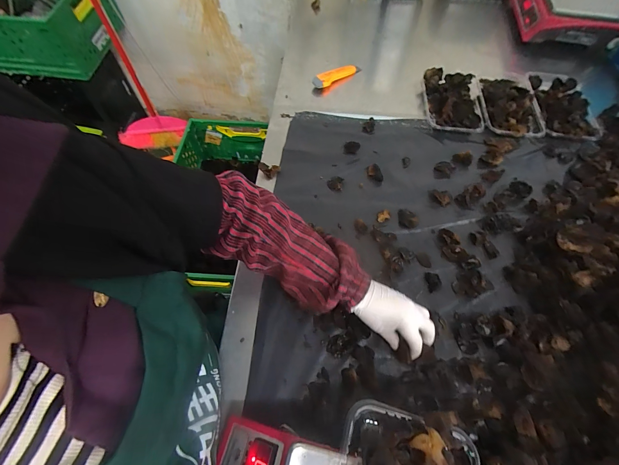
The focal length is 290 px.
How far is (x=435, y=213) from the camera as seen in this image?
56.4cm

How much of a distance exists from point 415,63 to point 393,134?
64.5cm

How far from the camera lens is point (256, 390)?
1.348 feet

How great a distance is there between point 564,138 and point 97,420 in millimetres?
941

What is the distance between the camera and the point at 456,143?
2.157 ft

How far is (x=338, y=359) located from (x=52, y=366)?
1.124 feet

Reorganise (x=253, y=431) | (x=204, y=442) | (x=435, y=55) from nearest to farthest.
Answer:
(x=204, y=442)
(x=253, y=431)
(x=435, y=55)

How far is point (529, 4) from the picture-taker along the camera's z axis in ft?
2.87

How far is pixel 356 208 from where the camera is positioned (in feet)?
1.84

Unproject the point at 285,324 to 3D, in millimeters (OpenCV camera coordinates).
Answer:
(-38, 147, 457)

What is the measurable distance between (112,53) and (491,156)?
191.8 centimetres

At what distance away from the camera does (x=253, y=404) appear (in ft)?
1.31

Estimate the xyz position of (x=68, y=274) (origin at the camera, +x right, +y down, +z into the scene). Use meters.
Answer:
(-0.154, 0.027, 0.183)

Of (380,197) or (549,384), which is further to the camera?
(380,197)

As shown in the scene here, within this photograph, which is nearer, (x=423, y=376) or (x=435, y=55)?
(x=423, y=376)

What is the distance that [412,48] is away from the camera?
1.10 m

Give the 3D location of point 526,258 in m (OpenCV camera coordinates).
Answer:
(0.391, 0.046, 0.515)

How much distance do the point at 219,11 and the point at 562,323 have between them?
167.8 cm

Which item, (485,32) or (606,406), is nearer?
(606,406)

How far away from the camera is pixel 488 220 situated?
543 millimetres

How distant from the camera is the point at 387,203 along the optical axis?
566 mm

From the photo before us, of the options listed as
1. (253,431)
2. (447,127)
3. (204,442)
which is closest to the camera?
(204,442)

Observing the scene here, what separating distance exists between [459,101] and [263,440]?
76.1cm
